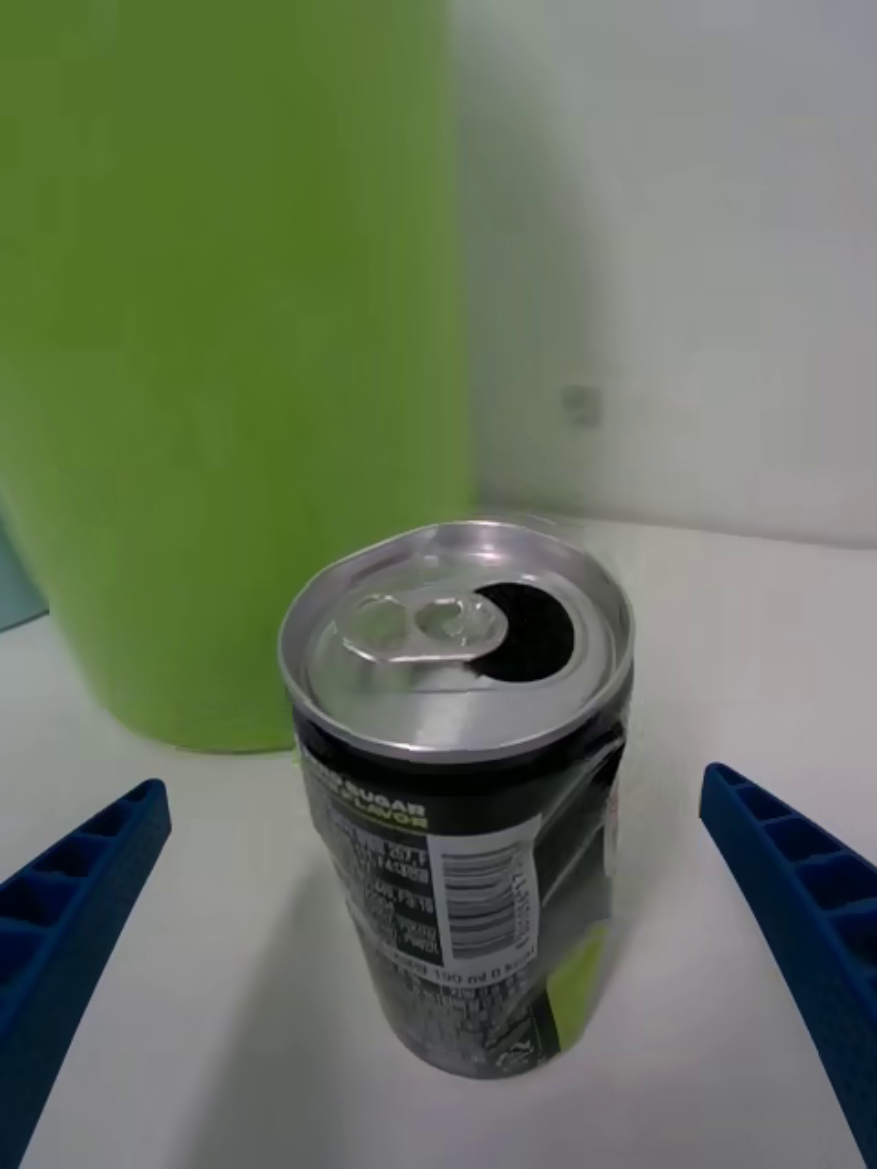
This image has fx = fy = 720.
> To grasp the aluminum can at [461, 806], what opening width is needed in m?
0.048 m
> Distance of the aluminum can at [461, 806] from the lens in m?
0.091 m
